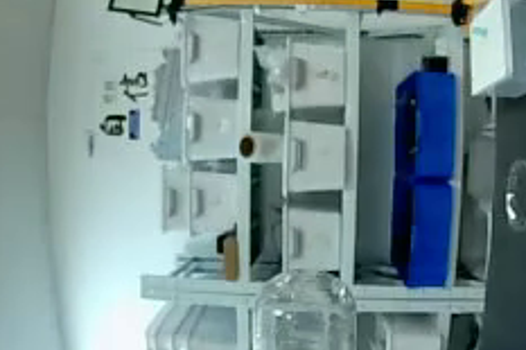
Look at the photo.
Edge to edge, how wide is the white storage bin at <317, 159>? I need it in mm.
214 mm.

